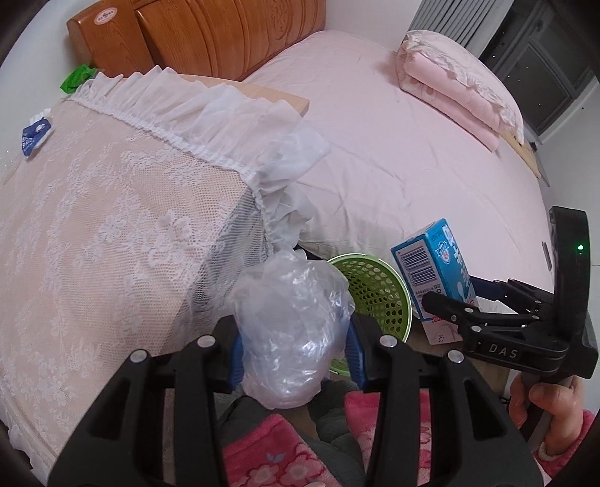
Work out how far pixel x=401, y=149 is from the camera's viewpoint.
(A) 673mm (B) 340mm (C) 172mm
A
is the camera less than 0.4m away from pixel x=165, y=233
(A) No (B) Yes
B
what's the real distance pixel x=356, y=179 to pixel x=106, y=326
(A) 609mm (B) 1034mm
A
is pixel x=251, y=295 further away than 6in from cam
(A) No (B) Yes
A
